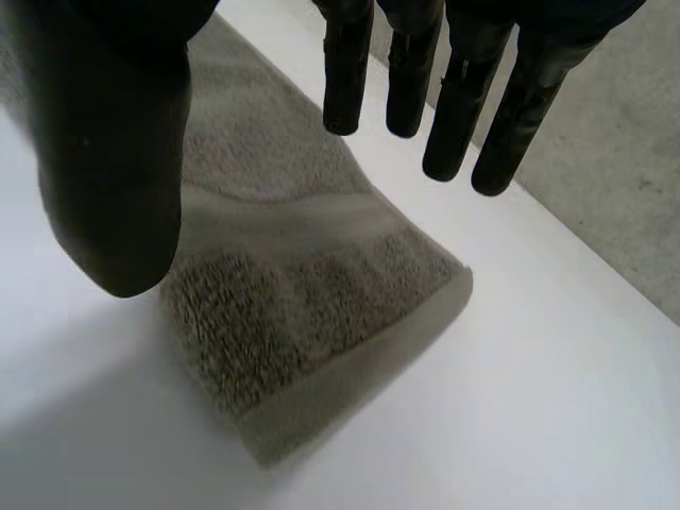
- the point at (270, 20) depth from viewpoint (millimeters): 578
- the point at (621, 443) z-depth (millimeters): 368
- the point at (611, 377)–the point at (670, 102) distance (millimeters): 357
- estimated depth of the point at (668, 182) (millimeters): 542
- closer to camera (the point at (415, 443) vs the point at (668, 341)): point at (415, 443)
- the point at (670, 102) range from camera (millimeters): 519
